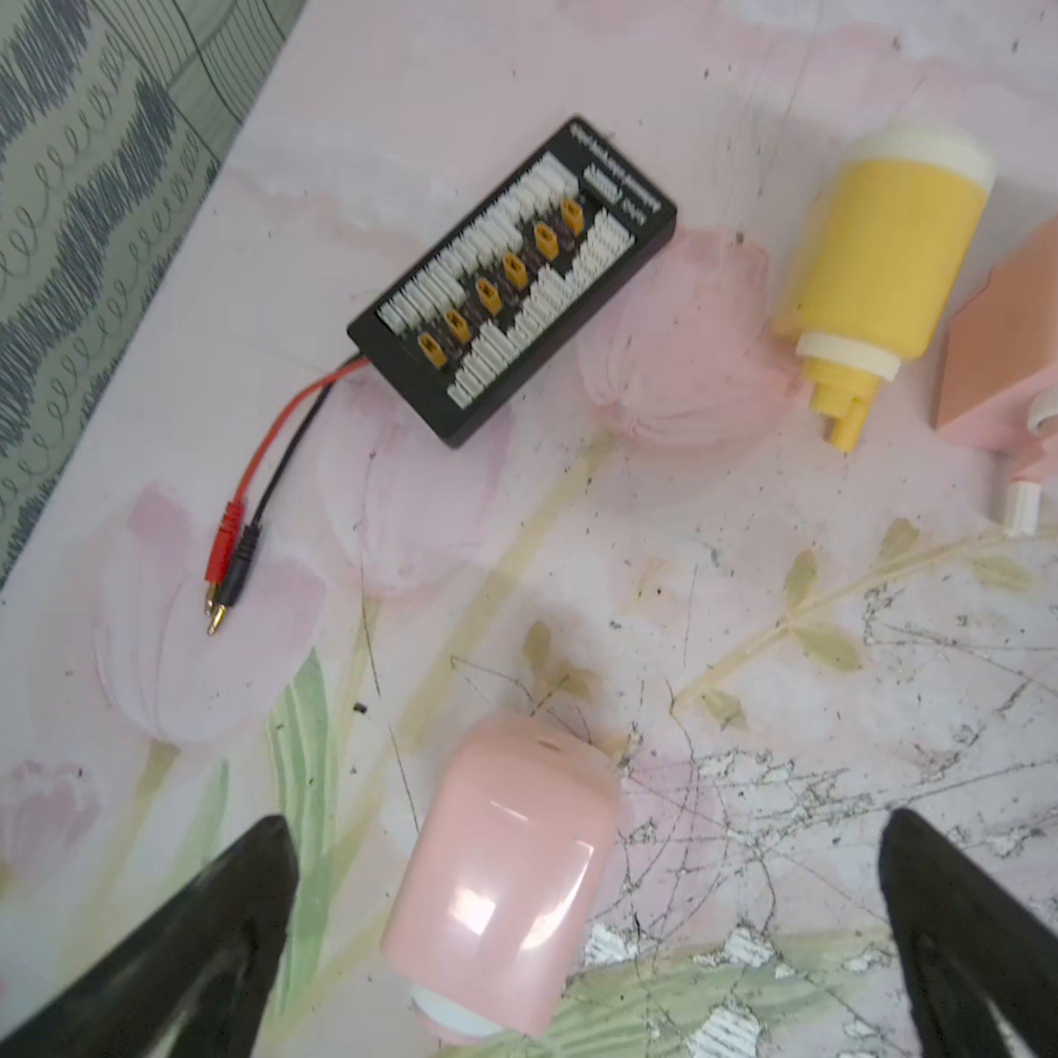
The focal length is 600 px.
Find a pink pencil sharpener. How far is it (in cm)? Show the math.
Location: (514, 878)
Edges: (414, 849), (587, 916)
Size in pixels = √((587 − 414)² + (916 − 849)²) = 186 px
Real size ≈ 5.1 cm
Distance = focal length × real size / size in pixels = 600 × 5.1 / 186 = 16.5 cm
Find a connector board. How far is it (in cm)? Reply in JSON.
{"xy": [514, 278], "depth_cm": 26.2}
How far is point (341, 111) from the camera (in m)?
0.30
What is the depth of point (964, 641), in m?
0.25
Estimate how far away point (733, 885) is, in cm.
23.4
